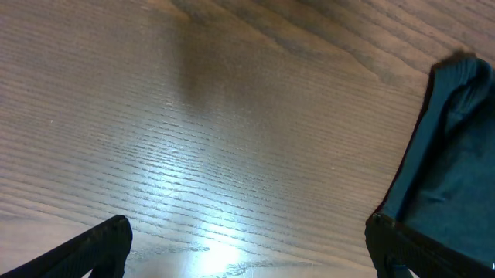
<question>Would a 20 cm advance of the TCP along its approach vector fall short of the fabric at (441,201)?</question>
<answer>no</answer>
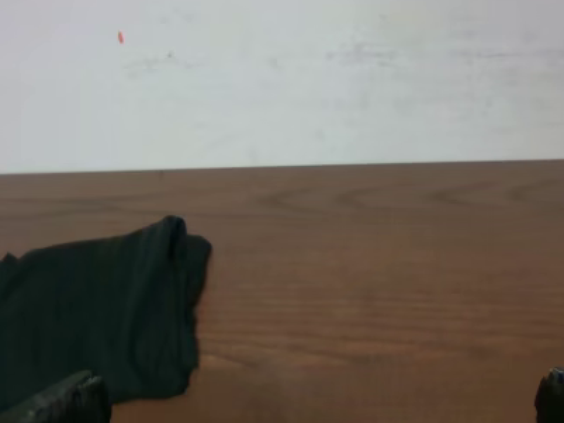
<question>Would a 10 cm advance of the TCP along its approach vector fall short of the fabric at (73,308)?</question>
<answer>yes</answer>
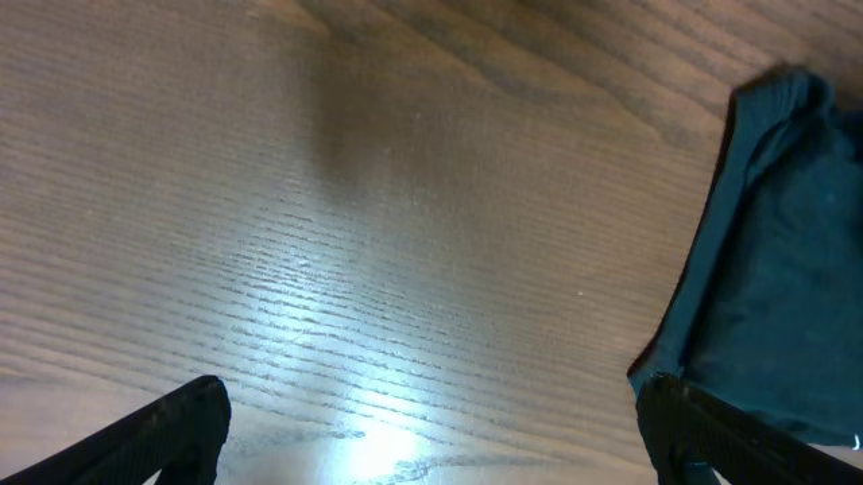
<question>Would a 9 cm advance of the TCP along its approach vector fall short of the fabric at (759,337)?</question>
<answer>yes</answer>
